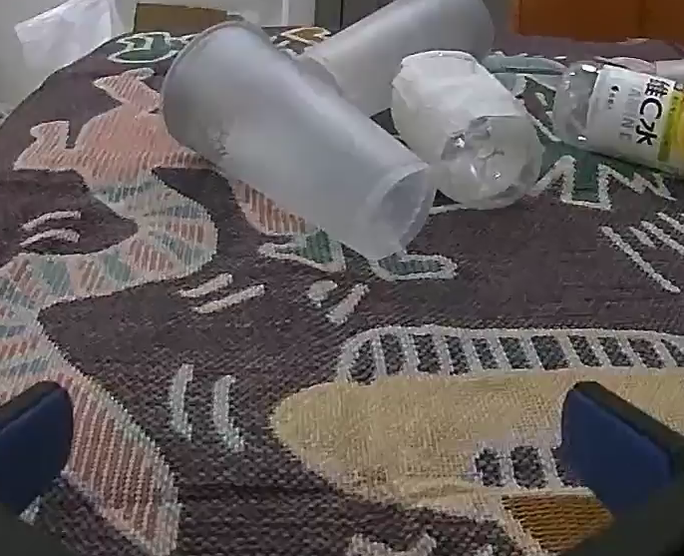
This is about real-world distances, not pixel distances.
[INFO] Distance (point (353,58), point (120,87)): 20.4 cm
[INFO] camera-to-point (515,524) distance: 24.0 cm
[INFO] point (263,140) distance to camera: 37.8 cm
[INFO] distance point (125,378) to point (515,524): 15.7 cm
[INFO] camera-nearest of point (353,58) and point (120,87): point (353,58)
